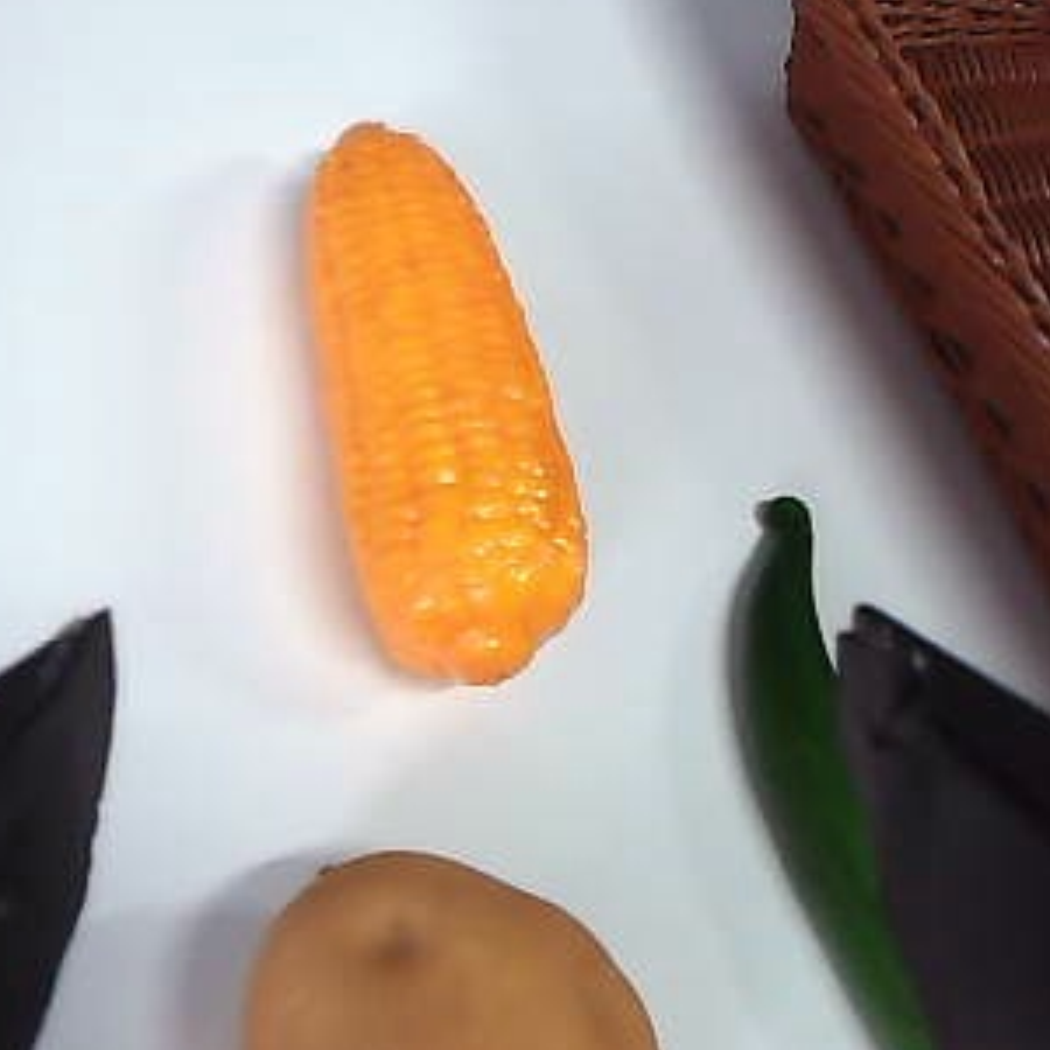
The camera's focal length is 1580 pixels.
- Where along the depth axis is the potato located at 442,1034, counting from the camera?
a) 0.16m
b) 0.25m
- b)
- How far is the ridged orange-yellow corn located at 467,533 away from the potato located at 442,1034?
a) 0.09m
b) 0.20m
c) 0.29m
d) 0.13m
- a)
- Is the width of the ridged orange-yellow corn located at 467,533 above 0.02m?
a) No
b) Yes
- b)
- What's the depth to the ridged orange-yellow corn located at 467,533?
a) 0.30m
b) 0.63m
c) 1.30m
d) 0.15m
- a)
